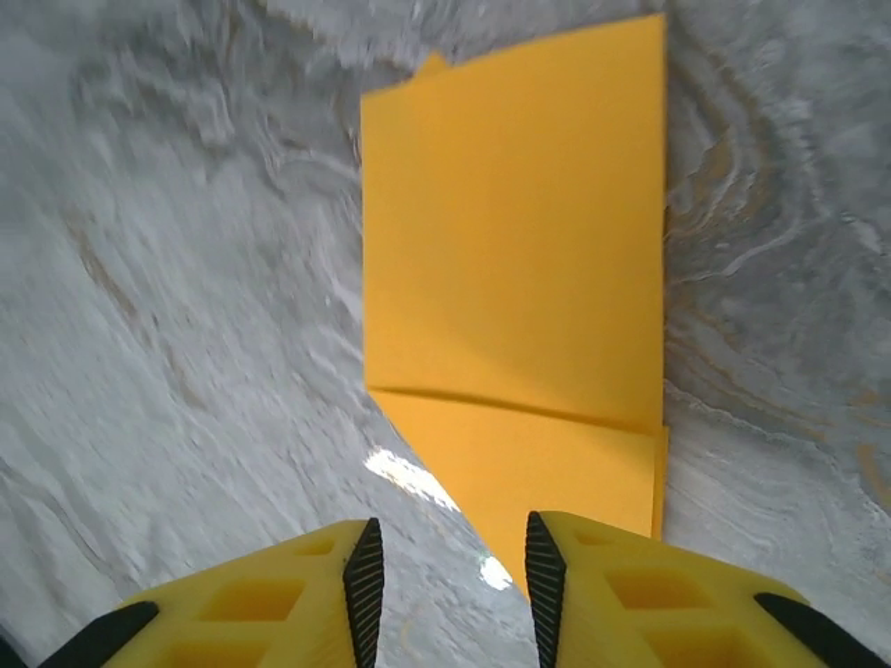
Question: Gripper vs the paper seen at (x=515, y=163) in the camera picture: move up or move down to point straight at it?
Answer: up

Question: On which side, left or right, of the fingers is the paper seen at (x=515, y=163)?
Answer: right

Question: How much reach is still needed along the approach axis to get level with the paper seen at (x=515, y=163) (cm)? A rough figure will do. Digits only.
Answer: 9

